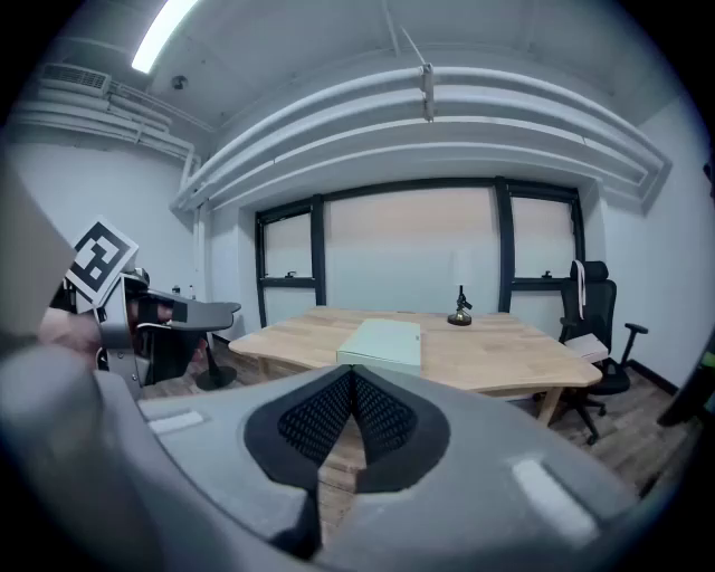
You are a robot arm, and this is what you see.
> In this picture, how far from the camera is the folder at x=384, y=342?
0.530m, roughly.
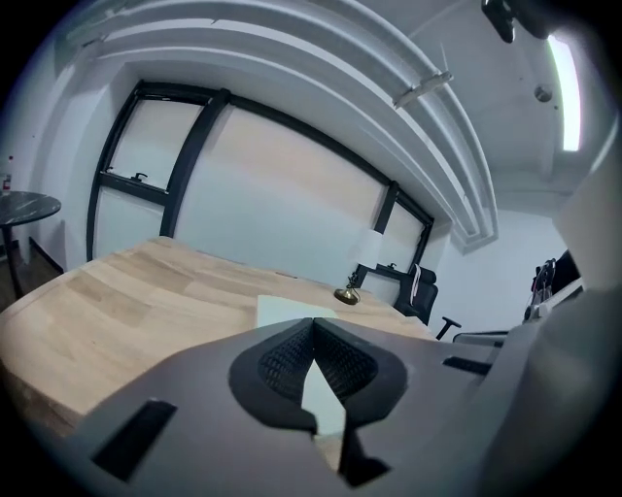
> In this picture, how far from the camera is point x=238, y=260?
1.023m, roughly.
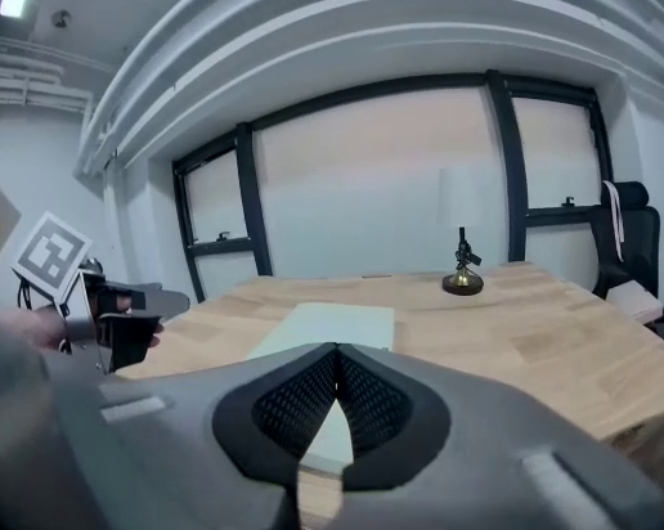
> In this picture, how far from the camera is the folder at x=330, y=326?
0.391m, roughly.
